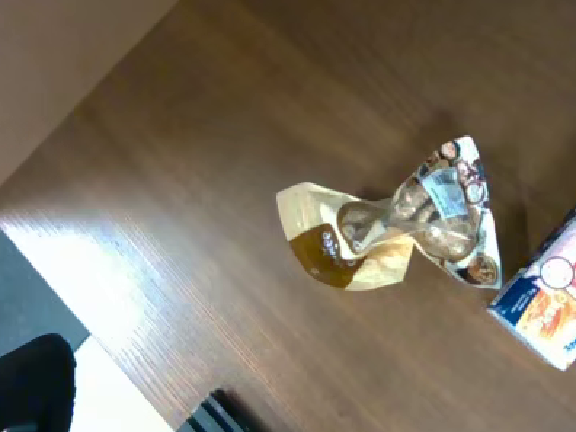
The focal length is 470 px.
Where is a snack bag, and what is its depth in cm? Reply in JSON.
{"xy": [355, 236], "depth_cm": 43.7}
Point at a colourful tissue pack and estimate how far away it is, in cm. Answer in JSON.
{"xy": [554, 303], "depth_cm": 39.3}
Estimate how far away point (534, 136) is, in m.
0.484
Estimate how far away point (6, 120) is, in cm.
50.0
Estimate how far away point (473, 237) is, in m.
0.430
